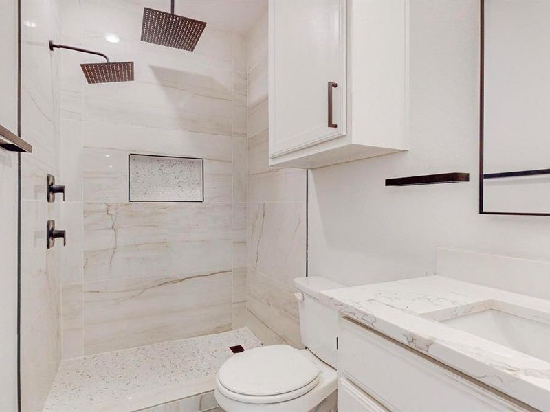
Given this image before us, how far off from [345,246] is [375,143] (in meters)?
0.59

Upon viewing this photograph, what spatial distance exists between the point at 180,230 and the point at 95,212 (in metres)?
0.60

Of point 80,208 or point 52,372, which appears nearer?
point 52,372

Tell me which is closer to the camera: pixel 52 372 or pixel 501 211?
pixel 501 211

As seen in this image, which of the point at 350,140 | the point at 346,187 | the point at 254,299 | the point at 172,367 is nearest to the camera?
the point at 350,140

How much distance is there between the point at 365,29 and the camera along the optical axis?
110 cm

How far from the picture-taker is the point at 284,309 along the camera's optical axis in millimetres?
2076

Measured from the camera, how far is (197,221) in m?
2.48

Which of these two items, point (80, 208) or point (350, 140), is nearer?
point (350, 140)

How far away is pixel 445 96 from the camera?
3.63 ft

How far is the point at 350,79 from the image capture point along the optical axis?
1.08 meters

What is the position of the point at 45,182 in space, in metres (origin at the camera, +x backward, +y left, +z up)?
(-1.54, 1.16, 0.12)

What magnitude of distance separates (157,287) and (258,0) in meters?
2.23

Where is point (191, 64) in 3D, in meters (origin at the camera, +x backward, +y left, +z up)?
(-2.45, 0.67, 1.12)

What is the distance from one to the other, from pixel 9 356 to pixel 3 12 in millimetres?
1109

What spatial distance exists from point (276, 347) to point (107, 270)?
1389mm

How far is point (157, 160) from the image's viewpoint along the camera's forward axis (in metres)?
2.37

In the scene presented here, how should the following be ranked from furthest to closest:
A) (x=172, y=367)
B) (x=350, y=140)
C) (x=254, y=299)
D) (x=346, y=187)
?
(x=254, y=299) → (x=172, y=367) → (x=346, y=187) → (x=350, y=140)

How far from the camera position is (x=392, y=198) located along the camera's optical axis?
130cm

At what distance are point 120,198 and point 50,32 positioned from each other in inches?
41.6

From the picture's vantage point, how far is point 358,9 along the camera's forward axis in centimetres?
108

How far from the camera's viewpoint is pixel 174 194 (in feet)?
8.01

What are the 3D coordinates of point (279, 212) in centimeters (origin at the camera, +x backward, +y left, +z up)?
(-215, -3, -4)
